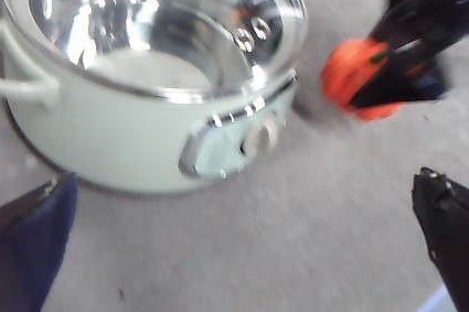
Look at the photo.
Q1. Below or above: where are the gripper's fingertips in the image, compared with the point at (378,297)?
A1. In the image, the gripper's fingertips are above the point at (378,297).

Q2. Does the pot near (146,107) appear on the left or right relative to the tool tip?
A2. My answer: left.

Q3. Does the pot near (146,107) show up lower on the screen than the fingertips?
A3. No.

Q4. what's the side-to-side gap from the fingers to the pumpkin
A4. 105 millimeters to the right to line up with the pumpkin.

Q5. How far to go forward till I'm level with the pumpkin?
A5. Approx. 320 millimeters.

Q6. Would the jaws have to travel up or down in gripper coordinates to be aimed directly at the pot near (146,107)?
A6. For pointing at the pot near (146,107), the required vertical shift in the gripper frame is down.

